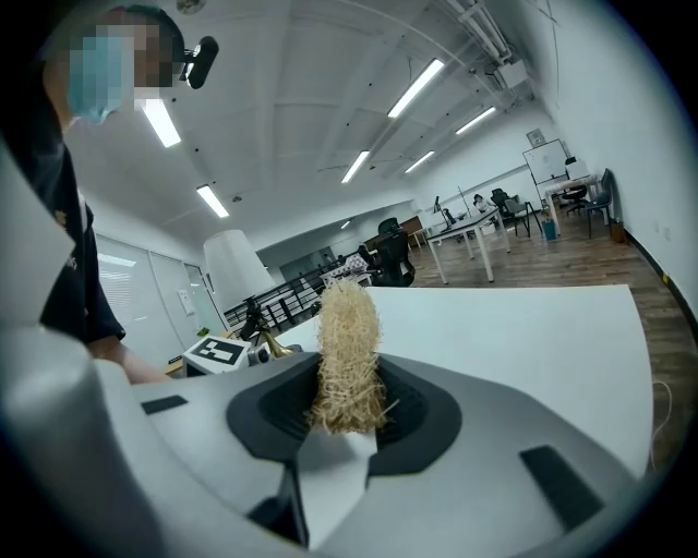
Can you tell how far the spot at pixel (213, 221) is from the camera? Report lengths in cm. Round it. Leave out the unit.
378

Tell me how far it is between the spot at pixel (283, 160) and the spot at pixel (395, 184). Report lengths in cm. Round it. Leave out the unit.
434

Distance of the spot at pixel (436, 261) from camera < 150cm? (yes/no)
No

